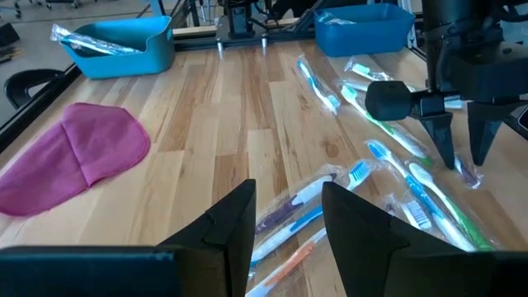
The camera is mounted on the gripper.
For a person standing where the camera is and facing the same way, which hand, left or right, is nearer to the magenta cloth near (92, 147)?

Left.

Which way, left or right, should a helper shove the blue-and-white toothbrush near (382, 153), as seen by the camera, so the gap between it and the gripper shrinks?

Left.

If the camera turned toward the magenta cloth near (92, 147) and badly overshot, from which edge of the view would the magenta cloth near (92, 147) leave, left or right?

Right.

